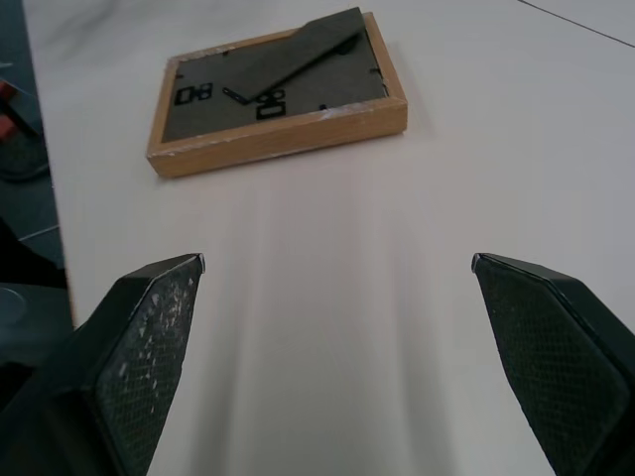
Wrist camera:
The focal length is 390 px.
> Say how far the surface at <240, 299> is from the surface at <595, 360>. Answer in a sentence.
It comes to 0.156m.
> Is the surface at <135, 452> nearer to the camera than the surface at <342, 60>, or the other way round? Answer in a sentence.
The surface at <135, 452> sits closer.
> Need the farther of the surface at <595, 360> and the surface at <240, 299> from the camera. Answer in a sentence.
The surface at <240, 299> is the more distant one.
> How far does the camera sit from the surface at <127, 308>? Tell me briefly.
Estimated at 0.065m.
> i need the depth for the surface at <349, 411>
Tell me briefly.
0.156m from the camera.
